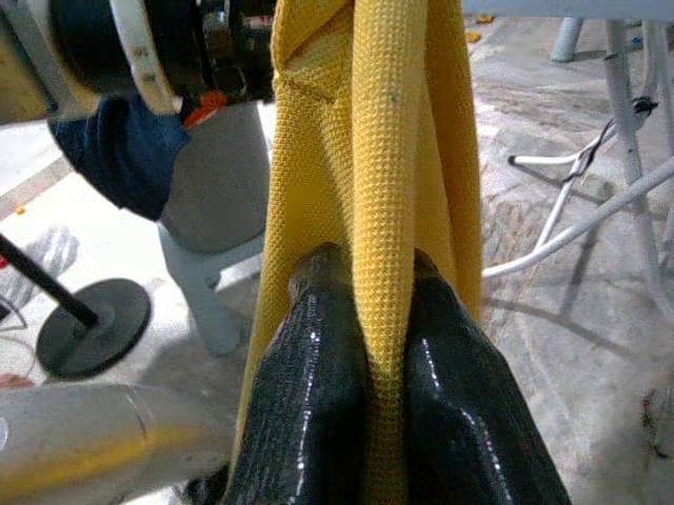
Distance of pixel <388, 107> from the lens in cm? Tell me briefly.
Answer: Maybe 6.8 centimeters.
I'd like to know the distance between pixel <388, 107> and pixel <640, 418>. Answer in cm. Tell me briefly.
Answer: Best guess: 95.9 centimeters.
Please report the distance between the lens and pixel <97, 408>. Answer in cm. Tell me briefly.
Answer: Somewhere near 33.1 centimeters.
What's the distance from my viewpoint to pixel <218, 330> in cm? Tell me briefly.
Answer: 96.2 centimeters from the camera.
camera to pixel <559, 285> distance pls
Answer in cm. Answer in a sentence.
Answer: The depth is 96.8 centimeters.
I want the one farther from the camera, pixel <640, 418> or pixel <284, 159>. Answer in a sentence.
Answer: My answer is pixel <640, 418>.
